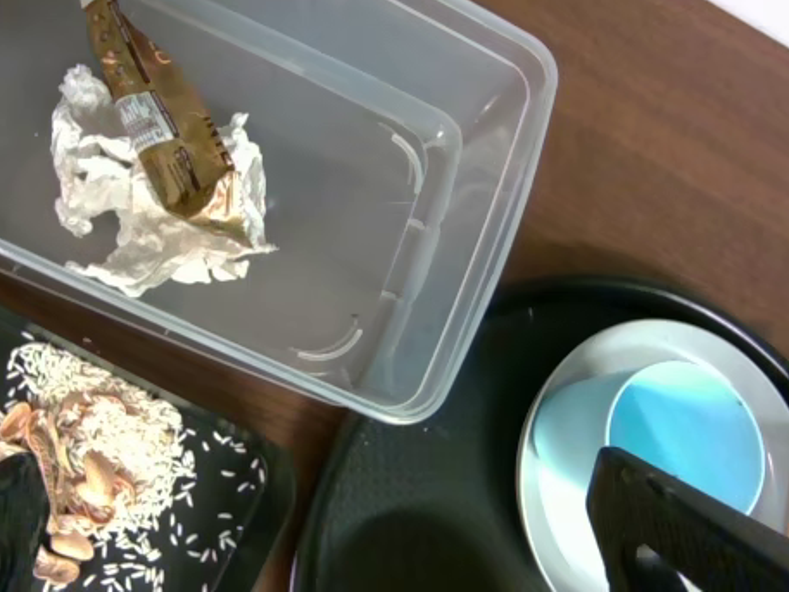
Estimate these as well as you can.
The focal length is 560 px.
How far must the arm move sideways so the gripper is aligned with the blue cup?
right by 17.5 centimetres

you're the gripper. is the shallow black tray at (415, 529) less than 10 centimetres from your fingertips? Answer yes or no.
no

Looking at this frame, how far are the fingertips from the white tissue?
around 18.9 centimetres

